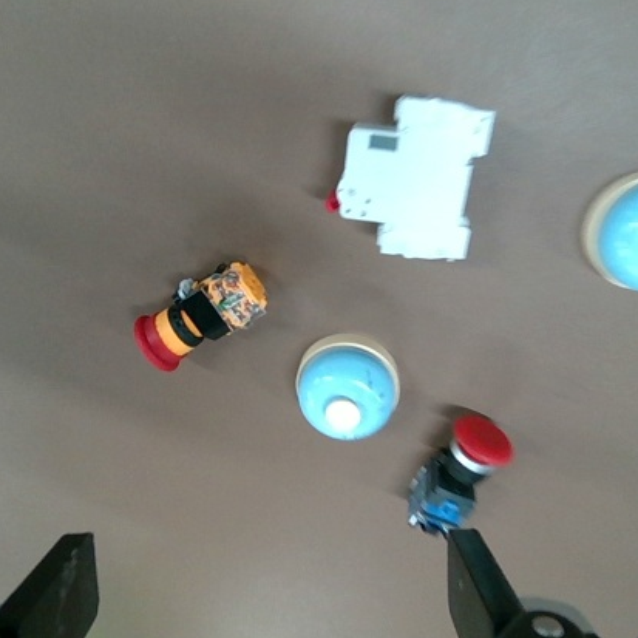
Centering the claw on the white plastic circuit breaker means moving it 5.9 cm to the right and 11.4 cm up.
